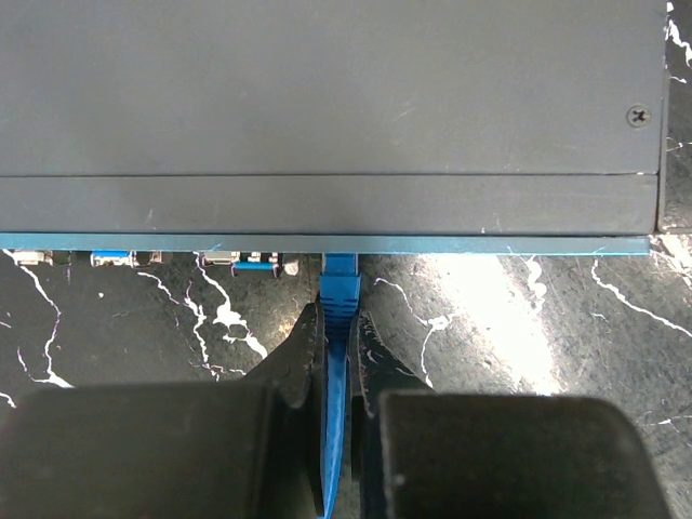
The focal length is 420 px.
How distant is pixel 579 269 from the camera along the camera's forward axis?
5.90 inches

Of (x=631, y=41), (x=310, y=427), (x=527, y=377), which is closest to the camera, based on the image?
(x=310, y=427)

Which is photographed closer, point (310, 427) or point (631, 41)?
point (310, 427)

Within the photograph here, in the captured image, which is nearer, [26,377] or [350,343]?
[350,343]

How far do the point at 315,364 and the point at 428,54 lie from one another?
0.271 ft

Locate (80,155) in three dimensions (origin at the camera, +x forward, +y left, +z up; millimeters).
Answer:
(116, 74, 30)

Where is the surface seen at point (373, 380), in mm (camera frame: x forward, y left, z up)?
(84, -5, -23)

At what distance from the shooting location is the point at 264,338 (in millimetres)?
159

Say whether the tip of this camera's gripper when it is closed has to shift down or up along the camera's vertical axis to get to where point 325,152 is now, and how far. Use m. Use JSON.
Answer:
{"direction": "up", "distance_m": 0.048}

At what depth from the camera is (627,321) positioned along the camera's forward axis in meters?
0.15

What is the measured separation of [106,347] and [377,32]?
0.15m

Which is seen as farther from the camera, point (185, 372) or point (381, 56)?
point (185, 372)

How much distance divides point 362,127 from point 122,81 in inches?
2.65

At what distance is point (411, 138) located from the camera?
10.9 cm

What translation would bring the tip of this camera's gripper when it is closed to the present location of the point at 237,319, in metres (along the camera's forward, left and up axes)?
(0.010, 0.040, -0.002)

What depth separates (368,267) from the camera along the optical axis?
155 mm

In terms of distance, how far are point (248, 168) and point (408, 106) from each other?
0.04 meters

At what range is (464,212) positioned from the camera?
0.357ft

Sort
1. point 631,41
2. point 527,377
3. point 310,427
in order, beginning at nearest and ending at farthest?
point 310,427 < point 631,41 < point 527,377

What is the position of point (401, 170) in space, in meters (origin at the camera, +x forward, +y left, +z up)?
(0.110, -0.014, 0.024)

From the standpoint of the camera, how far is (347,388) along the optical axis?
140mm

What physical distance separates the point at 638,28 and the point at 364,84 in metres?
0.07

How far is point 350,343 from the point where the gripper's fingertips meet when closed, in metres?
0.03

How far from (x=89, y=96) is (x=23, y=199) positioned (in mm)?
35

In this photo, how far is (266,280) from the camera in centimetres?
15.8

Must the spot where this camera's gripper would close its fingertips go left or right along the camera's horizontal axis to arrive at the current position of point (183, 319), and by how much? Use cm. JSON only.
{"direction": "left", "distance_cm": 6.1}

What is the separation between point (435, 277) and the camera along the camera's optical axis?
153 mm
